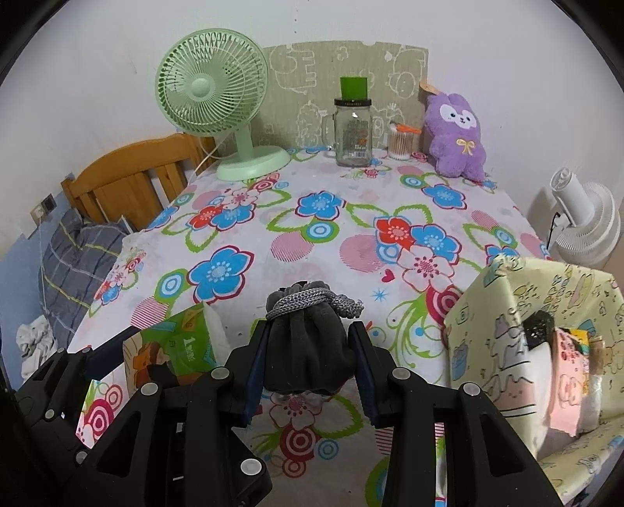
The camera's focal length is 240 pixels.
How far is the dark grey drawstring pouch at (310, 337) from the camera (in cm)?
10.9
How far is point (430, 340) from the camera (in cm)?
19.0
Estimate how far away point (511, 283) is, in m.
0.107
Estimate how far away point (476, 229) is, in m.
0.292
